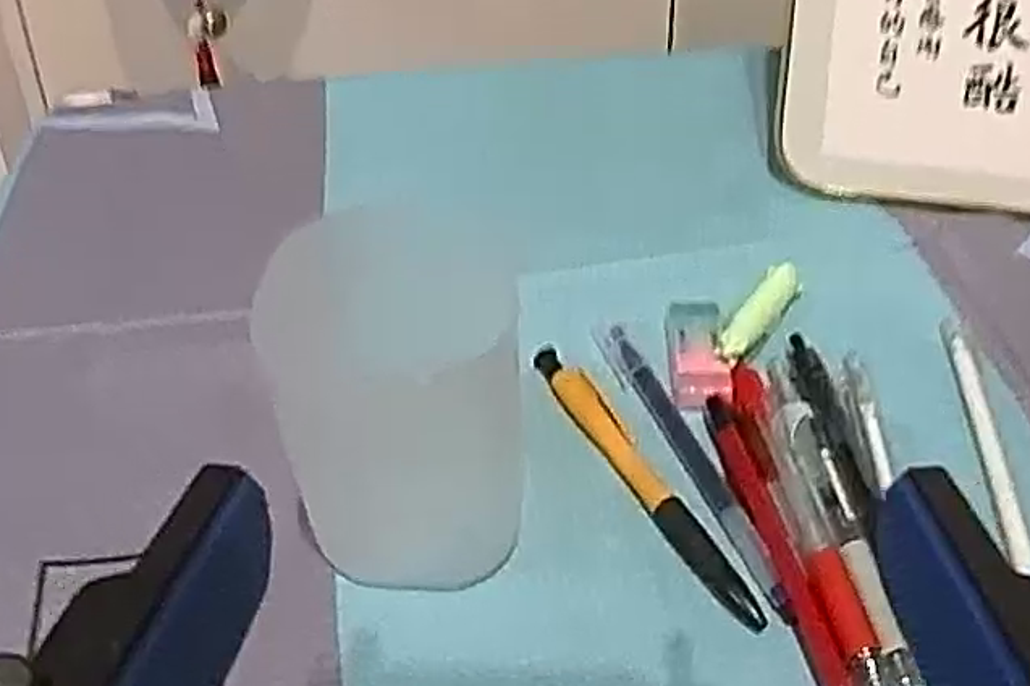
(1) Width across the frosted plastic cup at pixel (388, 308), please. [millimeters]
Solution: Something like 65 millimeters.
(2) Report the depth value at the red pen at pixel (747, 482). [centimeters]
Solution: The red pen at pixel (747, 482) sits about 31.1 centimeters away.
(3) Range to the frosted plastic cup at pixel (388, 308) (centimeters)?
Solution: I'd say 28.1 centimeters.
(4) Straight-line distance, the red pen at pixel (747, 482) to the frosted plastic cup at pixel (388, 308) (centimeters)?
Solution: Around 12.8 centimeters.
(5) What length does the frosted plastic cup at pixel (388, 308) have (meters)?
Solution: Roughly 0.113 meters at its longest.
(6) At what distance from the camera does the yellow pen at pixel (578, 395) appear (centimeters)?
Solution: I'd estimate 34.4 centimeters.
